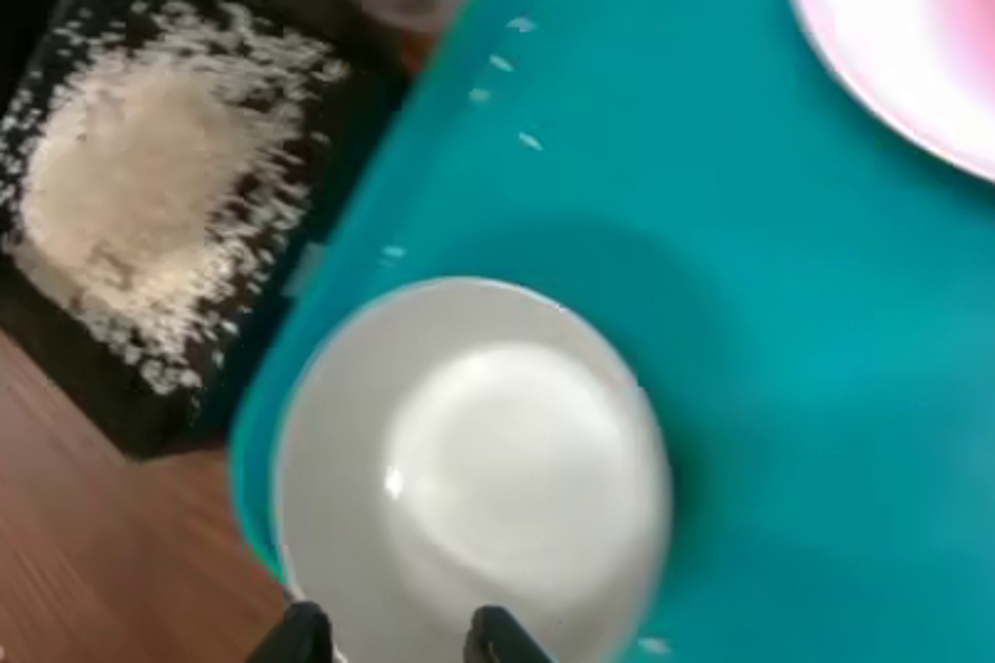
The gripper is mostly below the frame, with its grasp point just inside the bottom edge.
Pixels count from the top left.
- The pale pink plate @ (924, 25) relative to the end effector axis, up/down, as seen from the wrist camera?
[A] up 6.3 centimeters
[B] down 6.3 centimeters
- [A] up 6.3 centimeters
- Would the pale pink plate @ (924, 25) remain out ahead of the end effector after it moves 31 centimeters forward?
[A] Yes
[B] No
- [B] No
- I'm aiming for the pale pink plate @ (924, 25): left or right from here?
[A] right
[B] left
- [A] right
